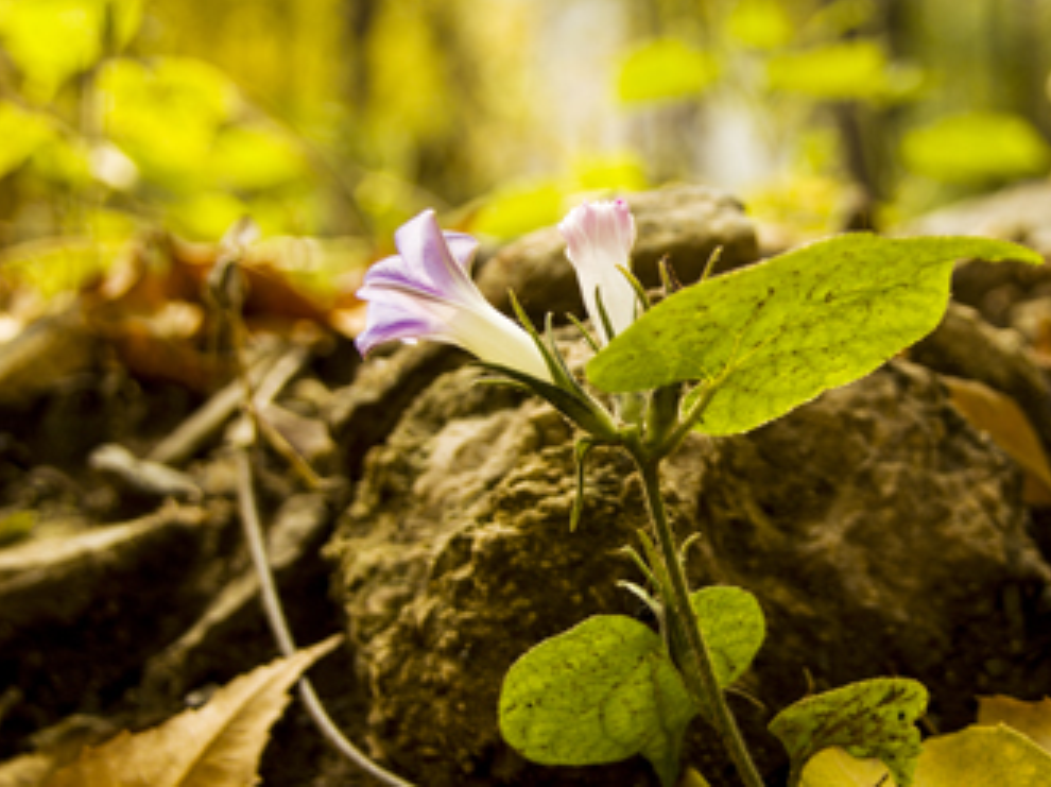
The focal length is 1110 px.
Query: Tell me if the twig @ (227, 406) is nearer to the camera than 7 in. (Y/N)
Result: N
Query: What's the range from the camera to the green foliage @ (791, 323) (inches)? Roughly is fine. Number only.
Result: 5
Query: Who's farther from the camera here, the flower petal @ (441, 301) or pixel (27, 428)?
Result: pixel (27, 428)
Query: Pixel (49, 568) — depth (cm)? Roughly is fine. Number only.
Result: 21
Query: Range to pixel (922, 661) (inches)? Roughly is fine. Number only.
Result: 7
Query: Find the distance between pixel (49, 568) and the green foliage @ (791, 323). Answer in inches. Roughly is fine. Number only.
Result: 6
